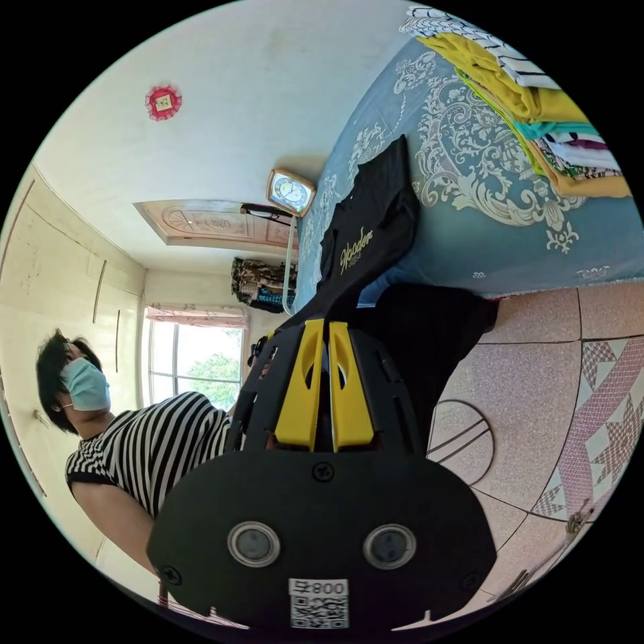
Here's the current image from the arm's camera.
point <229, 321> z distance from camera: 12.7 feet
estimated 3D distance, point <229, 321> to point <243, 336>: 1.5 feet
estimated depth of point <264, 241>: 9.3 feet
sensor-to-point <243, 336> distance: 13.3 feet
